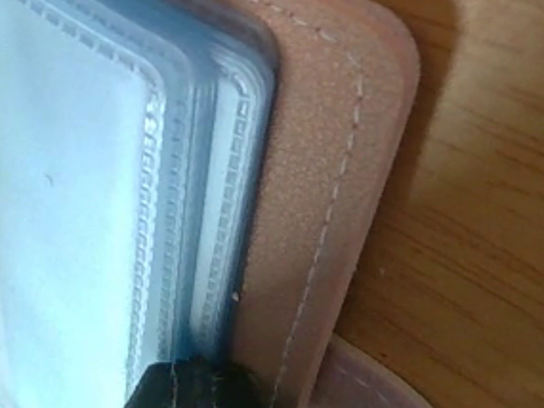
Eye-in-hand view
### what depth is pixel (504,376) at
7.4 cm.

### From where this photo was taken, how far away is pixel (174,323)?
8.2 cm.

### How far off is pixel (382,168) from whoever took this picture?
6.3 cm.

